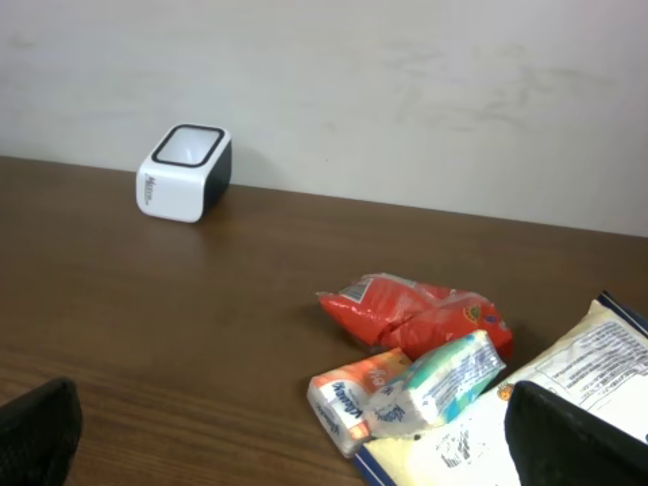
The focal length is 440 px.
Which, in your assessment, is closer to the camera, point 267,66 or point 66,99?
point 267,66

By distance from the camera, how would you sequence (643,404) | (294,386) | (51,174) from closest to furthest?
(643,404), (294,386), (51,174)

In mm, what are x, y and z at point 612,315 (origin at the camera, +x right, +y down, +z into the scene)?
(201, 51, 320)

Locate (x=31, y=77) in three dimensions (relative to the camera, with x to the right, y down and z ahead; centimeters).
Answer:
(-43.9, -24.9, 62.1)

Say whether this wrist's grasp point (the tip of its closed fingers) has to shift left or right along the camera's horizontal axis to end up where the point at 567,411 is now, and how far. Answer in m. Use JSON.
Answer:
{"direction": "right", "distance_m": 0.050}

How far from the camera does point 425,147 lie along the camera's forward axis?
59.1cm

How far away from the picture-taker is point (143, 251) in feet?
1.53

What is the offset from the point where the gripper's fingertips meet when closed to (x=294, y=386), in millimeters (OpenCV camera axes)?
(-15, 72, 228)

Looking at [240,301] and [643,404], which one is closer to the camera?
[643,404]

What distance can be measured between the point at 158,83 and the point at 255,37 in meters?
0.16

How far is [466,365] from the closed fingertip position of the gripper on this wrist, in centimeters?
17.8

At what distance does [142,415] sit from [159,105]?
47.0 centimetres

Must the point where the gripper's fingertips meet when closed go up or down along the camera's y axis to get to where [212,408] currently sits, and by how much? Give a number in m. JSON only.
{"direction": "down", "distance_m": 0.080}

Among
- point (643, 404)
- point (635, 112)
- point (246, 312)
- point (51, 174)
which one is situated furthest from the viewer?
point (51, 174)

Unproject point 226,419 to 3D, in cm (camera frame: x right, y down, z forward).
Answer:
(-6.6, 11.9, 29.1)

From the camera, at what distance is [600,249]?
22.42 inches

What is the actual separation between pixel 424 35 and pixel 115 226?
17.06 inches

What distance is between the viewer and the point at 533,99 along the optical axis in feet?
1.78

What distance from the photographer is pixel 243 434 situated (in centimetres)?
28.2

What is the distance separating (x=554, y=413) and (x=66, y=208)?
595mm

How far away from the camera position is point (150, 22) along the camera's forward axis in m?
0.56

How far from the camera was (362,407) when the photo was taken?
274 mm

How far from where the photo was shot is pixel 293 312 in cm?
39.8

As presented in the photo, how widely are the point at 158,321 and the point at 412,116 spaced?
0.40 m

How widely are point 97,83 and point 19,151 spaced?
0.658 ft

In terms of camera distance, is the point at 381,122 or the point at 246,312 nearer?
the point at 246,312

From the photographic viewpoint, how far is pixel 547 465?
0.08 m
